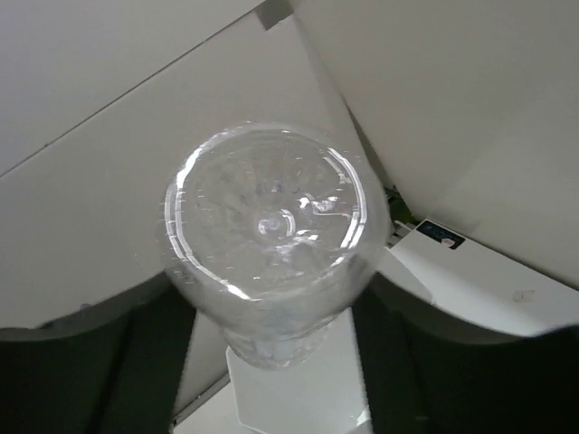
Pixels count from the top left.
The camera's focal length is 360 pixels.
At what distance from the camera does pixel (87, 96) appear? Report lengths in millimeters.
497 mm

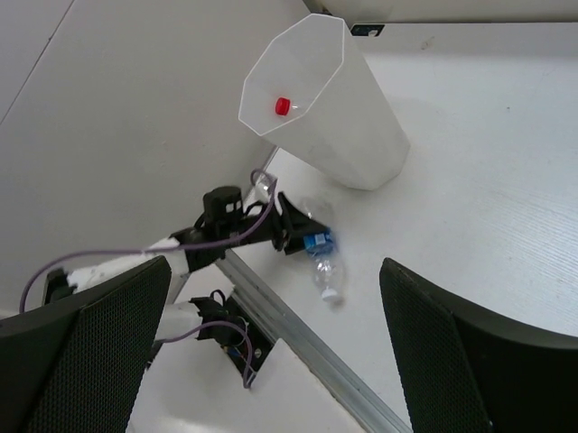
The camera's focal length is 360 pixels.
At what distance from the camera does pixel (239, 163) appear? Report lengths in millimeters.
1016 mm

